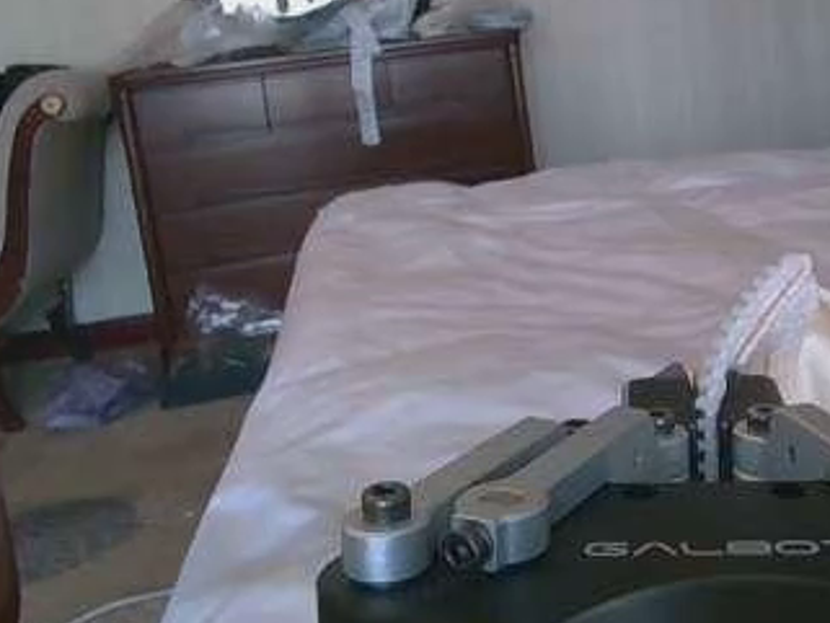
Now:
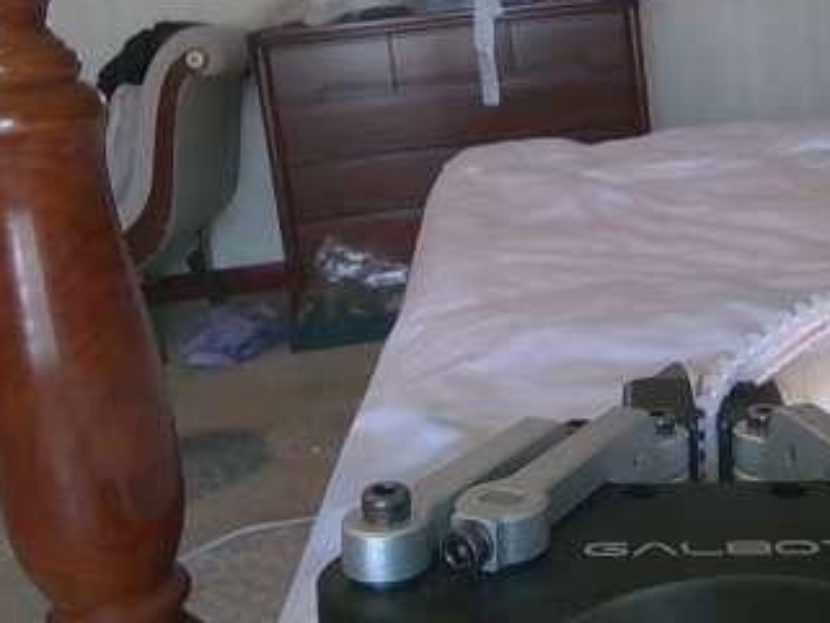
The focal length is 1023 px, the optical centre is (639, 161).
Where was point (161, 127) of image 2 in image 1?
[14, 178]
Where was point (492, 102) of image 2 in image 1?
[371, 141]
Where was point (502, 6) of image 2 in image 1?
[380, 44]
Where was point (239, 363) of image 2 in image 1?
[104, 424]
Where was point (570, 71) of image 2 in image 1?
[451, 108]
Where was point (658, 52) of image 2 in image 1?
[540, 88]
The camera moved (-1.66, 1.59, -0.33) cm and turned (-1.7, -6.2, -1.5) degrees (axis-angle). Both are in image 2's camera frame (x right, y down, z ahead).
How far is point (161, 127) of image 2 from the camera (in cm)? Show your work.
In image 1: (14, 178)
Lens distortion: small
With the camera's turn undone = (14, 178) rotated by (1.7, 6.2, 1.5) degrees = (157, 133)
Shift in y = 133 - 127 = 6 px, too small to triangulate
Depth ~ 273.9 cm
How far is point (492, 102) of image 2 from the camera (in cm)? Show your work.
In image 1: (371, 141)
Lens distortion: small
With the camera's turn undone = (371, 141) rotated by (1.7, 6.2, 1.5) degrees = (487, 106)
Shift in x = 487 - 492 = -5 px, too small to triangulate
Depth ~ 311.4 cm
